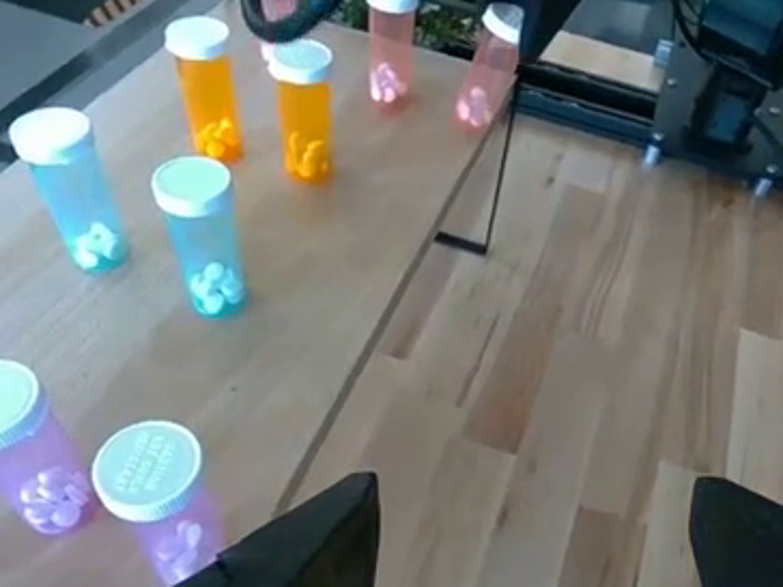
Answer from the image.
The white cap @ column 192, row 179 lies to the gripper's left.
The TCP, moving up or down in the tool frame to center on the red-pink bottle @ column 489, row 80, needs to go 0.08 m up.
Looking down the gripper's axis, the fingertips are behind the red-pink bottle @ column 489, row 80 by 0.32 m.
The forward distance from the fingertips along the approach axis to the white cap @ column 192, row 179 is 0.16 m.
